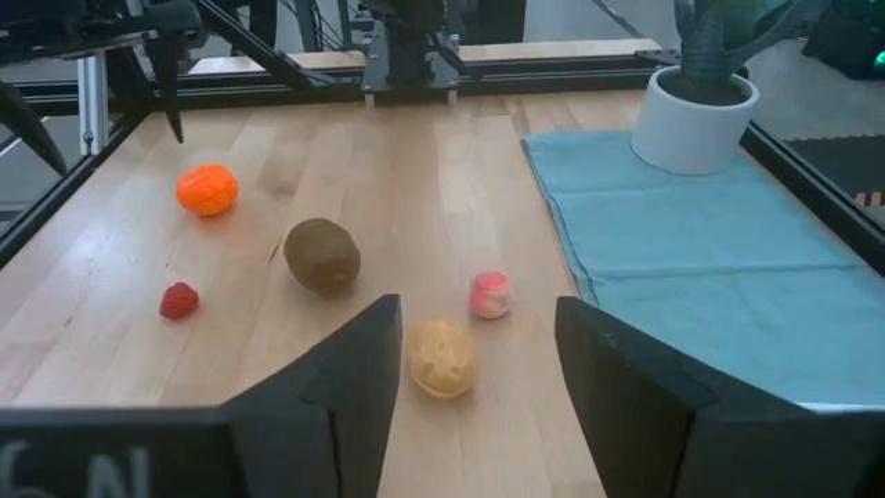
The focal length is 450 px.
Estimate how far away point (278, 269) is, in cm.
37.1
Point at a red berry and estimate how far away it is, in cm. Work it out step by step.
Pixel: (180, 303)
Opposite edges: (164, 316), (191, 288)
Apparent size = √((191 - 164)² + (316 - 288)²) = 39 px
True size ≈ 2.7 cm
Depth = focal length × true size / apparent size = 450 × 2.7 / 39 = 31.2 cm
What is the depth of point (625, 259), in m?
0.365
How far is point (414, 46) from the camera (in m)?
0.563
